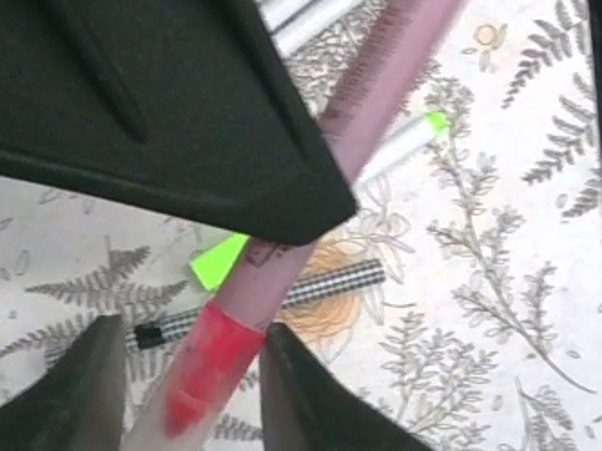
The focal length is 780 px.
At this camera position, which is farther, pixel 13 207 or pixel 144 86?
pixel 13 207

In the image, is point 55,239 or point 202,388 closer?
point 202,388

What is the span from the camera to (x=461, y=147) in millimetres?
301

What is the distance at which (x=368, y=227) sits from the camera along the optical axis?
0.979 feet

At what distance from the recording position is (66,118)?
0.110m

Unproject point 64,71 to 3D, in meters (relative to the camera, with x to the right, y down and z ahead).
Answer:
(-0.034, -0.022, 0.108)

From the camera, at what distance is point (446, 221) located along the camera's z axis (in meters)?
0.301

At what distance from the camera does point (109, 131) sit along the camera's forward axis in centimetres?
11.2

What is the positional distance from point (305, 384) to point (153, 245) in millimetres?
193

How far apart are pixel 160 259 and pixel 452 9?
0.607ft

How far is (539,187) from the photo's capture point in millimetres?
303

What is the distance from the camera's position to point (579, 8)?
304 millimetres

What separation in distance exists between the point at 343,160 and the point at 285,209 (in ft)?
0.047

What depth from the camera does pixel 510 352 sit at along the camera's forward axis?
11.94 inches

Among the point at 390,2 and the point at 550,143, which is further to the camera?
the point at 550,143

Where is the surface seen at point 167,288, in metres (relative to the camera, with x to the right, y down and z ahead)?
(-0.051, 0.024, 0.292)

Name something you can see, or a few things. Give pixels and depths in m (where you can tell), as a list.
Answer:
- pink-barrelled pen [416,11]: 0.129 m
- clear cap [187,401]

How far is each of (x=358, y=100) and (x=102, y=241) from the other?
18.3 centimetres
